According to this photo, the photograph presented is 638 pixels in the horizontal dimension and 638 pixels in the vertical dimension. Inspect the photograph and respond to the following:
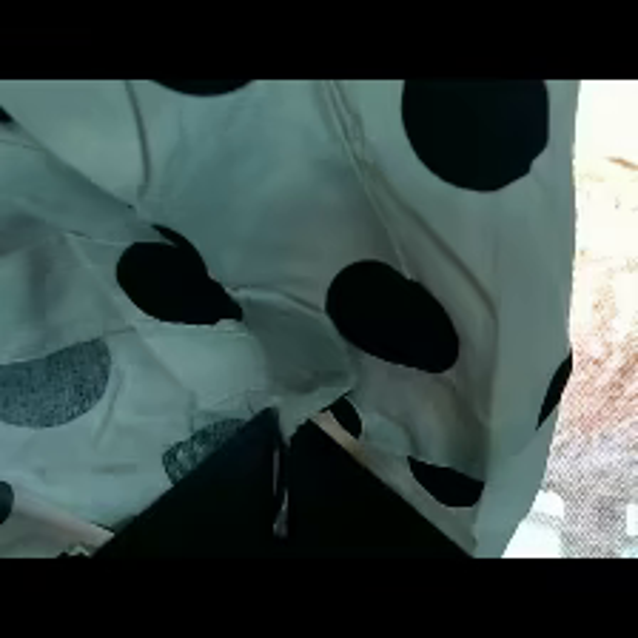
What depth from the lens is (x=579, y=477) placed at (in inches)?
6.10

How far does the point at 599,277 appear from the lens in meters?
0.138

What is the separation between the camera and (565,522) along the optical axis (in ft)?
0.524

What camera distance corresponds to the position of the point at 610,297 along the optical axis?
0.139 meters

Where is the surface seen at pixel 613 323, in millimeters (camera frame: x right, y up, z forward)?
(72, 7, 140)

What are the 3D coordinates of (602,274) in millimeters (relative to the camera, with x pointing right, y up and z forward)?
(68, 17, 138)

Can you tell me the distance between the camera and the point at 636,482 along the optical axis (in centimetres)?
15.1

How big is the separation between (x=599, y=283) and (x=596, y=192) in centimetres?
1.9

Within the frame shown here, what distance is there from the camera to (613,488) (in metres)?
0.154

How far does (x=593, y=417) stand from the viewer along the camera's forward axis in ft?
0.489

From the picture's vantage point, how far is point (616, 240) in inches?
5.30

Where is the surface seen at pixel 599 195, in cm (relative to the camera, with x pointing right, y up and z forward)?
(6.5, 3.2, 13.2)

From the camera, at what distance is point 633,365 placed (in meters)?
0.142
